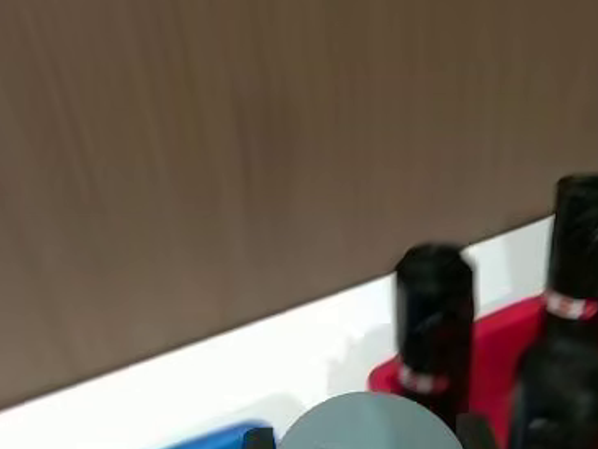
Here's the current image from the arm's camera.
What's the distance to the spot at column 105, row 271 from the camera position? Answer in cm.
About 47.2 cm.
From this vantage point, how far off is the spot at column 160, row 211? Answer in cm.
46.8 cm or so.
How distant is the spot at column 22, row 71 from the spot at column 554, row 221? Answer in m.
Just about 0.328 m.
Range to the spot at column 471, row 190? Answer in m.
The spot at column 471, row 190 sits about 0.587 m away.
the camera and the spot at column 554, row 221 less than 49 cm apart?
yes
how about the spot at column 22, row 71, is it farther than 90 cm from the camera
no
